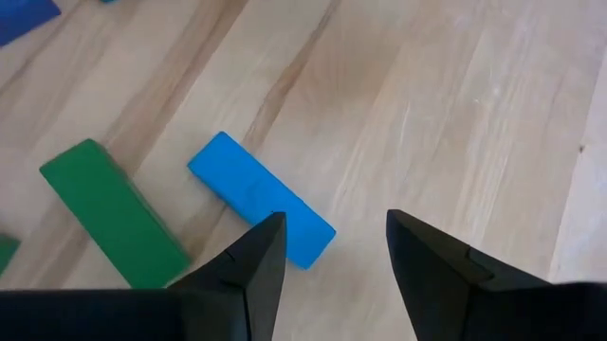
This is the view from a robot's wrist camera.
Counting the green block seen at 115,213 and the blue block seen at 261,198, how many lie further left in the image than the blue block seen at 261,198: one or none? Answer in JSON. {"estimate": "one"}
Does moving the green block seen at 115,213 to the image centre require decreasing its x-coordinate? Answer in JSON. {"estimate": "no"}
